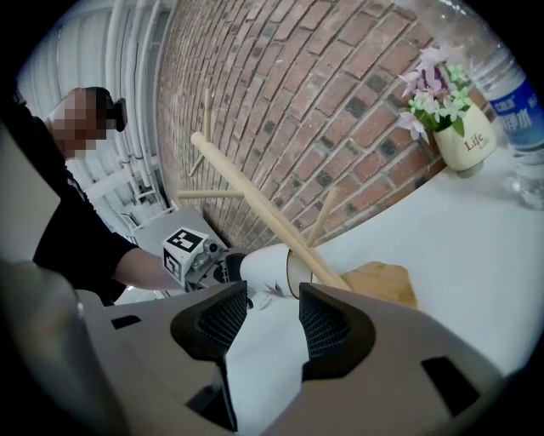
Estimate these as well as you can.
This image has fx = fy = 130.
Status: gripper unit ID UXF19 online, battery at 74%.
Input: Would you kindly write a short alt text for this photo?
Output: A wrist-camera view of a white table by a brick wall, with a gripper in front and a person in dark clothing to the left.
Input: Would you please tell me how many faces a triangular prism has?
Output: A triangular prism has five faces.
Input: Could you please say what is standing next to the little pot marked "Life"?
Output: A clear plastic bottle
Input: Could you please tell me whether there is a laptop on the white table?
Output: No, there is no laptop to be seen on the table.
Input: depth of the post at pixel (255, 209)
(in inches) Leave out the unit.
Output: 5.6
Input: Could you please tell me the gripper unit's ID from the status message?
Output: UXF19
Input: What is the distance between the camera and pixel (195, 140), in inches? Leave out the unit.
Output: 5.9
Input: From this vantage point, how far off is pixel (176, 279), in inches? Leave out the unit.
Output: 7.5
